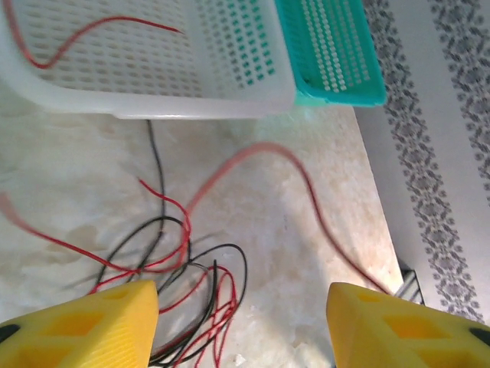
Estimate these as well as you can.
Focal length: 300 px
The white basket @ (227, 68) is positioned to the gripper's left.
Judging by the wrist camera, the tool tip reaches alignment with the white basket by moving up.
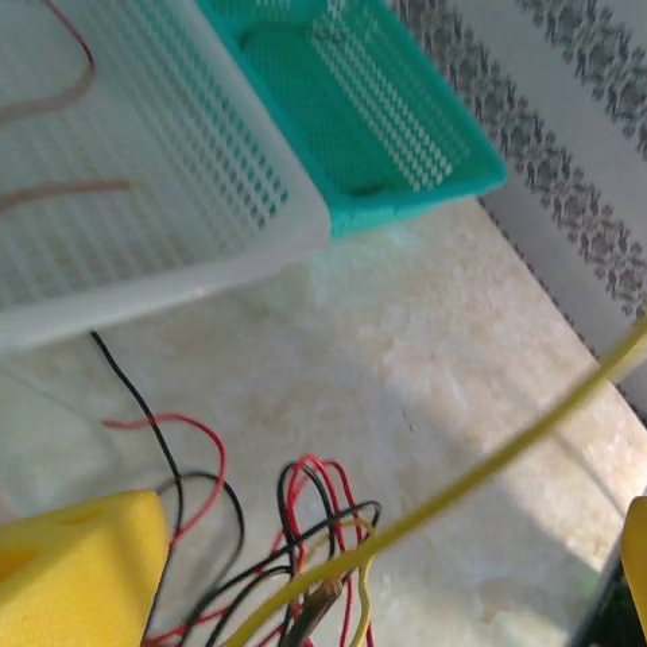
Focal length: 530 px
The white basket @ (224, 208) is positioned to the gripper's left.
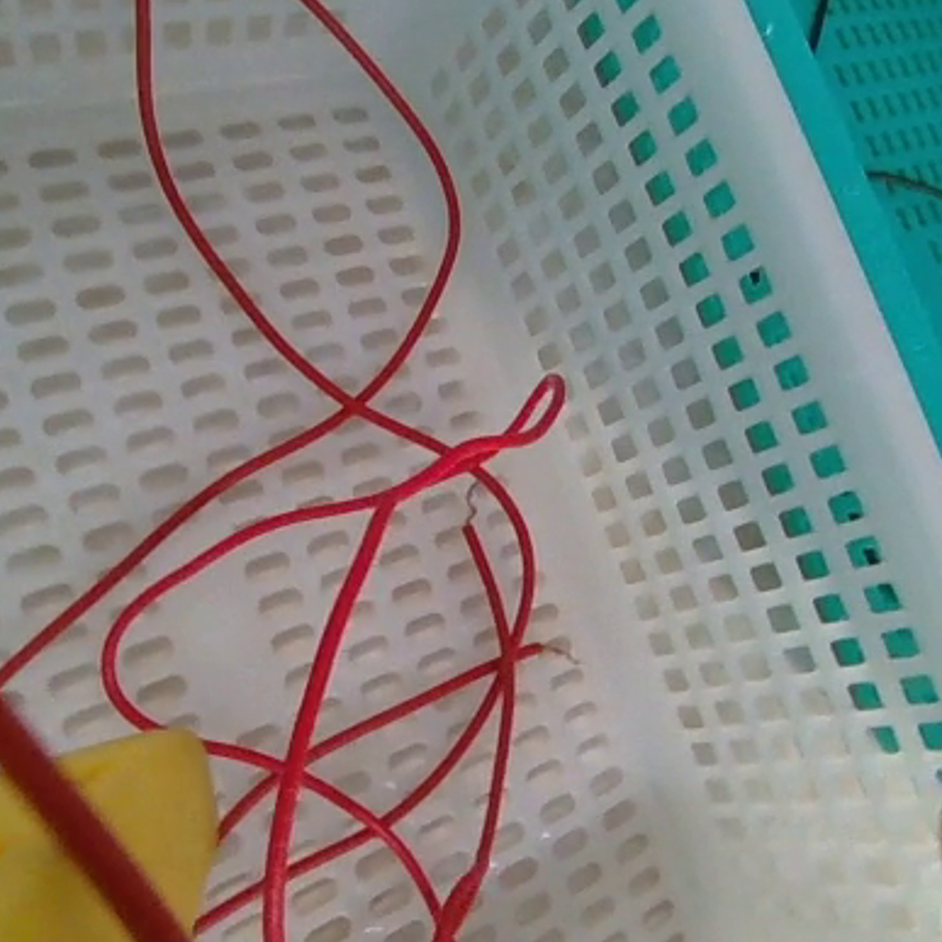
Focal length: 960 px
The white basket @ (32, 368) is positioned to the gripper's left.
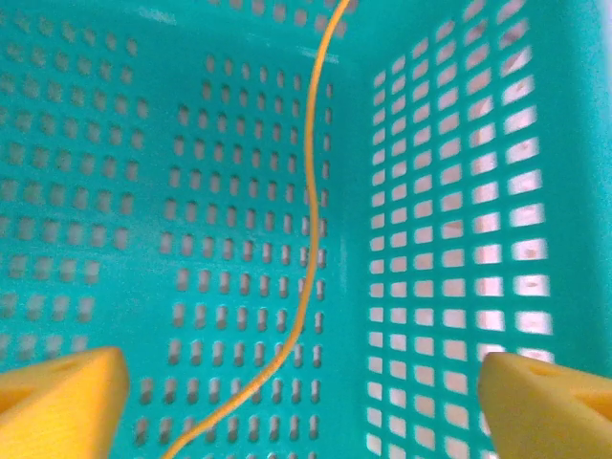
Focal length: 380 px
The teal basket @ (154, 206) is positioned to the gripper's left.
